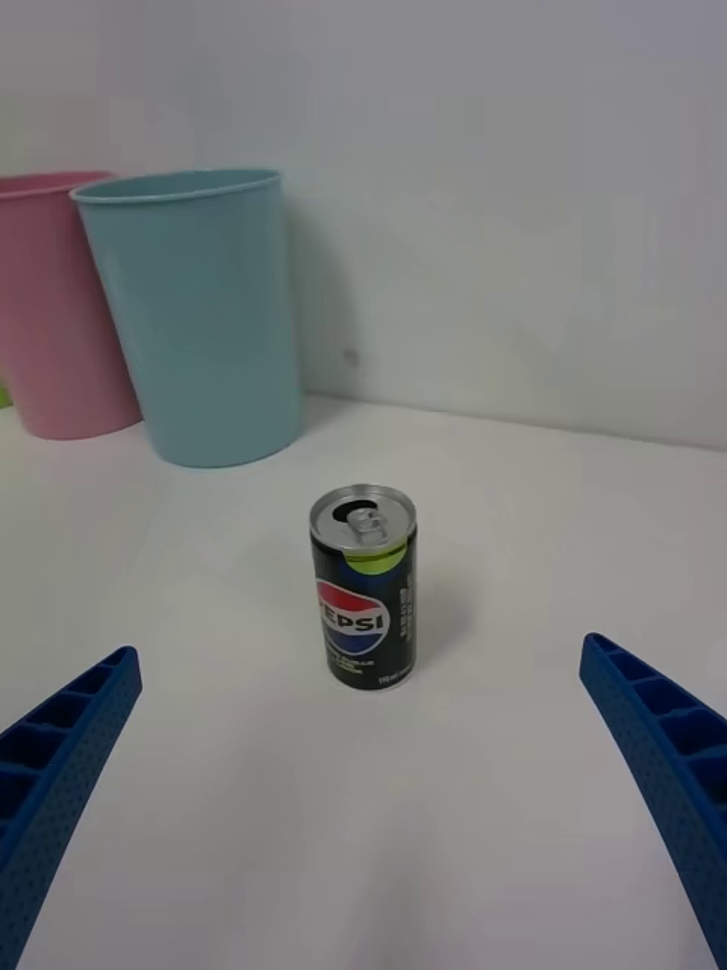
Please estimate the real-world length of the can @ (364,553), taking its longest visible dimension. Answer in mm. 111
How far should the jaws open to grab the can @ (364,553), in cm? 4.8
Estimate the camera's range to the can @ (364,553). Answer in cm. 27.0
